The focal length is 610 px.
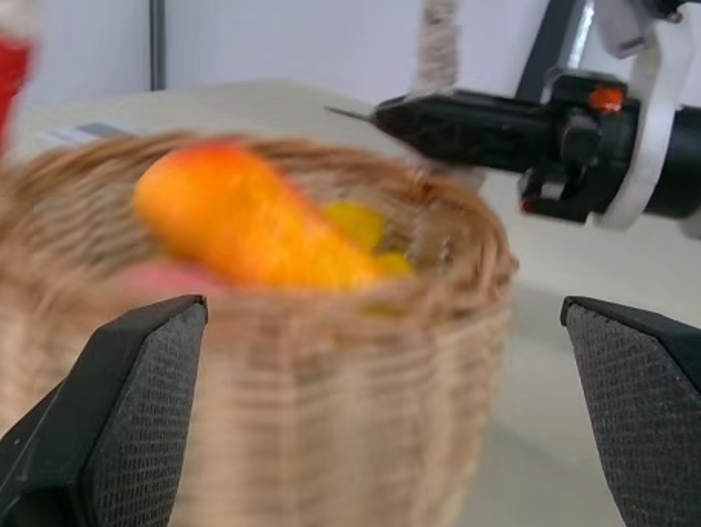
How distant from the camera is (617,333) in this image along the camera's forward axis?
89mm

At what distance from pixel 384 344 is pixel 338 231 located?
0.070 metres

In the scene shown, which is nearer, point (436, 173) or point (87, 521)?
point (87, 521)

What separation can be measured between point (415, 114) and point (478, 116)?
0.081 feet

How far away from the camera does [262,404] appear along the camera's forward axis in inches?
5.49

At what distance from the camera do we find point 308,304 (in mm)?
144

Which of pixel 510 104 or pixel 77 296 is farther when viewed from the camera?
pixel 510 104

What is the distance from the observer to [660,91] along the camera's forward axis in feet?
0.734

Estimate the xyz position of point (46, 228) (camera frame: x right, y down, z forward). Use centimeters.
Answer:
(-12.4, -1.4, 24.3)

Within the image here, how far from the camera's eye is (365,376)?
149mm

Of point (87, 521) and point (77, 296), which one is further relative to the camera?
point (77, 296)

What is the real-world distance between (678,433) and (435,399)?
10.3 cm

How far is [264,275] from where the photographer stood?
190 millimetres

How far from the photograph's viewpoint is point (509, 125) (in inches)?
9.37

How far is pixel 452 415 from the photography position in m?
0.186

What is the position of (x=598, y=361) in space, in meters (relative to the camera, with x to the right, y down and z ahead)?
(0.038, 0.015, 0.095)

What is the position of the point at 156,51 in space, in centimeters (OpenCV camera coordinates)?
(-30.7, -33.6, 95.4)

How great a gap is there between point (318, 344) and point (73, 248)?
161 mm

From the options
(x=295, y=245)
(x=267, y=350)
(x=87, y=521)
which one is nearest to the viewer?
(x=87, y=521)

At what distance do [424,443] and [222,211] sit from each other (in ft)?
0.315

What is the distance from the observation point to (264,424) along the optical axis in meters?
0.142

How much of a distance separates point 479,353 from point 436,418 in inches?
0.91

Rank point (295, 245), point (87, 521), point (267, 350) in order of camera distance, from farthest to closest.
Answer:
point (295, 245) > point (267, 350) > point (87, 521)
